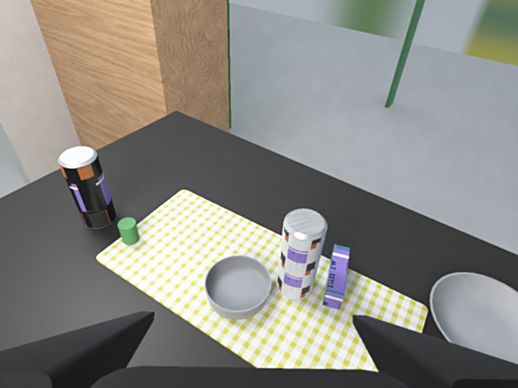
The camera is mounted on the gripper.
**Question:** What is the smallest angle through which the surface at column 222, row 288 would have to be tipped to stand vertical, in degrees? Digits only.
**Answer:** 90

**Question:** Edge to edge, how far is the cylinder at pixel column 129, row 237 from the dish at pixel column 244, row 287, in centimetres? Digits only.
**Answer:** 14.1

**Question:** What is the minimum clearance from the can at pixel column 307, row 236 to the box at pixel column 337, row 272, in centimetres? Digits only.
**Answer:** 1.8

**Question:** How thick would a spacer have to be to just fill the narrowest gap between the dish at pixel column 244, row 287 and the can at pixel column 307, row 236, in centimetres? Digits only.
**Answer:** 1.0

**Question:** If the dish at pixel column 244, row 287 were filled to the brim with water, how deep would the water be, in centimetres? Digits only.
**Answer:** 2.0

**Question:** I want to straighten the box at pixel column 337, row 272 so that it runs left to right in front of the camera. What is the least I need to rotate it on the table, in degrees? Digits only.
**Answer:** 73

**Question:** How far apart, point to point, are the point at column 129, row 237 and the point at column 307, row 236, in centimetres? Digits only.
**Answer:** 29.4

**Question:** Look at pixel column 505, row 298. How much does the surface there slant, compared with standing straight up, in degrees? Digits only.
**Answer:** 49

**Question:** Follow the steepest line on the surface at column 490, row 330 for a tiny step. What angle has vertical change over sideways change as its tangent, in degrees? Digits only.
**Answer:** 0

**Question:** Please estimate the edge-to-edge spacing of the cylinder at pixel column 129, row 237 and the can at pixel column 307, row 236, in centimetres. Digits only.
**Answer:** 23.2

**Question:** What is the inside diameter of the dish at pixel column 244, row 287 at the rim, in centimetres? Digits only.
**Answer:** 8.9

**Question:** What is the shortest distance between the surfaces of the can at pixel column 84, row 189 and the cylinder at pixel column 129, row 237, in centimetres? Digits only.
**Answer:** 4.0

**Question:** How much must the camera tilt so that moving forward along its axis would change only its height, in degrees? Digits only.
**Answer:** 49

